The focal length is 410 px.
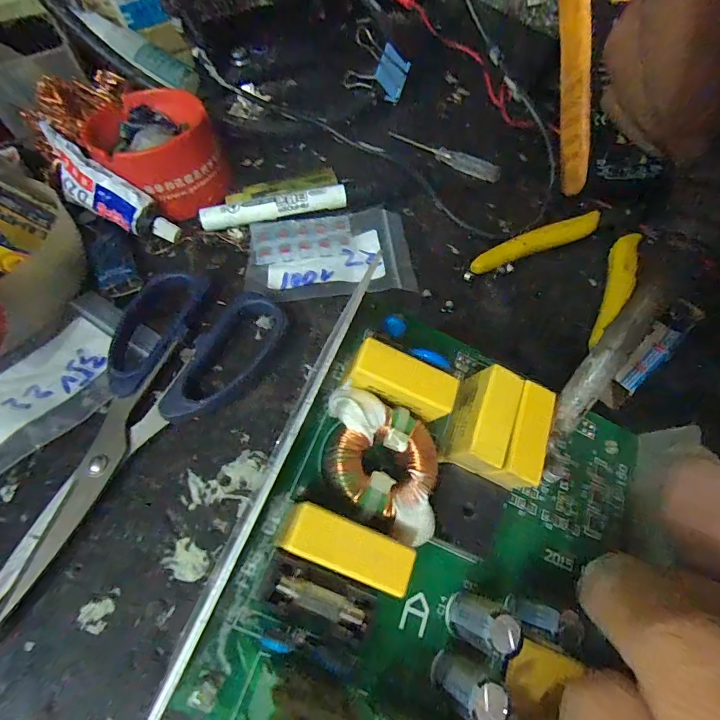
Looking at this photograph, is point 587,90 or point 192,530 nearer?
point 192,530

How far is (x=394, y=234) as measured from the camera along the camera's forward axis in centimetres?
25.9

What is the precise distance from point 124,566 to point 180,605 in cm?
2.9

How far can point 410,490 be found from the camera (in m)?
0.095

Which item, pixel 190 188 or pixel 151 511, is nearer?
pixel 151 511

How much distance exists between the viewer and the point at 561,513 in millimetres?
119

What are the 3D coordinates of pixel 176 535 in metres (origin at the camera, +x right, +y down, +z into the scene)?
(-0.077, 0.074, 0.172)

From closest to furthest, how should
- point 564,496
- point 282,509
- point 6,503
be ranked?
point 282,509
point 564,496
point 6,503

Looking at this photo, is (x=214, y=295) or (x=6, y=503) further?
(x=214, y=295)

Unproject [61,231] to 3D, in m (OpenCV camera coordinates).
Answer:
(-0.183, -0.079, 0.249)

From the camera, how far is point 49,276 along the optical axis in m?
0.230

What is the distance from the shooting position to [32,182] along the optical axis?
0.839 feet

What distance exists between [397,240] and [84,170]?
195 millimetres

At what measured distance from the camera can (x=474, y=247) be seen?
0.258m

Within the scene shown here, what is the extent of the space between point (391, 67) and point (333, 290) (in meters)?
0.235

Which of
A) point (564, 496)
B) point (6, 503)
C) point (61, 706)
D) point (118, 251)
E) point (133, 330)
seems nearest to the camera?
point (564, 496)

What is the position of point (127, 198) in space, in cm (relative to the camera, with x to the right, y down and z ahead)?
(-14.3, -9.9, 25.1)

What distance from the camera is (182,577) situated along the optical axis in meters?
0.163

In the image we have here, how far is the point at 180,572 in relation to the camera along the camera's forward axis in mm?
164

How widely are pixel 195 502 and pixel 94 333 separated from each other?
117 mm

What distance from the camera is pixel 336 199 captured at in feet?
0.883

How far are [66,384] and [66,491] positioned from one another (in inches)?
2.21

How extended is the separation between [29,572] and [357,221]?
9.39 inches
